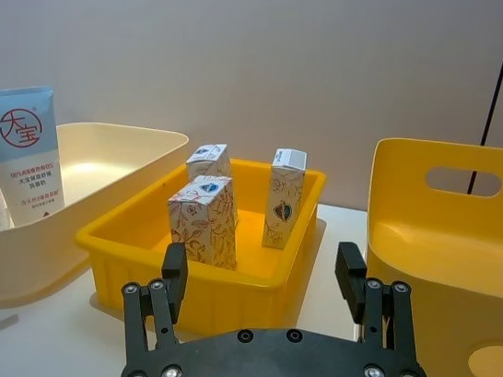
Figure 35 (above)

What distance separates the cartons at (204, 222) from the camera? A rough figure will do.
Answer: 29 cm
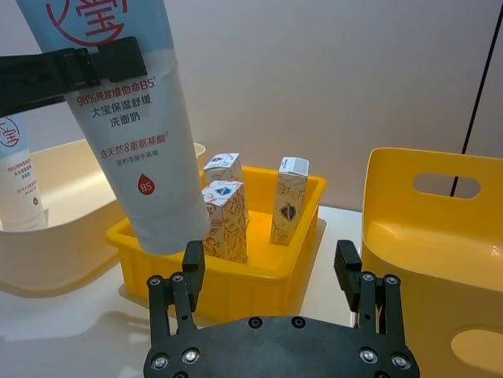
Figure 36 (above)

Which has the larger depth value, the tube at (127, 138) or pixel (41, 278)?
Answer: pixel (41, 278)
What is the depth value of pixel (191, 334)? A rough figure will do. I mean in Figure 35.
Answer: 30 cm
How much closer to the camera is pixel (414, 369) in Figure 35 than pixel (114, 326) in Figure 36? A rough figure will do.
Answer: 18 cm
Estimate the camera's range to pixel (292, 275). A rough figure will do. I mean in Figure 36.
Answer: 30 cm
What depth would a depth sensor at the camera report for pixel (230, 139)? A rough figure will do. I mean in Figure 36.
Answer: 55 cm
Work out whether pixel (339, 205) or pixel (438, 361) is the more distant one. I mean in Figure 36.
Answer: pixel (339, 205)
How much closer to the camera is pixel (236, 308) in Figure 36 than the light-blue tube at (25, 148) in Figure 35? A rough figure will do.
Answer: 7 cm
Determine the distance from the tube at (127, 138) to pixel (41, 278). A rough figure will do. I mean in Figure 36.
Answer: 23 cm
